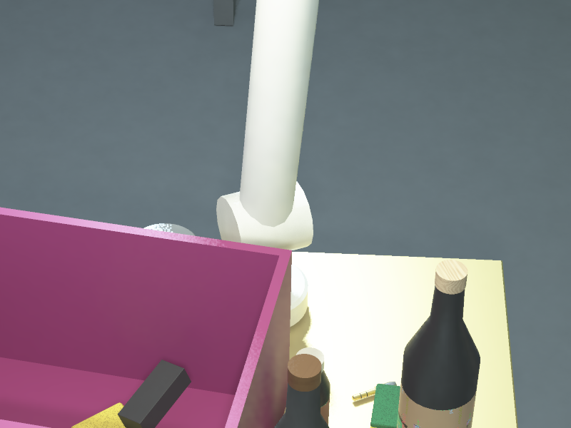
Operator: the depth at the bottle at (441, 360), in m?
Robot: 1.51
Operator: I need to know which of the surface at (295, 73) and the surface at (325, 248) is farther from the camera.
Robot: surface at (325, 248)
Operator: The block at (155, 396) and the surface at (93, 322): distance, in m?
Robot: 0.12
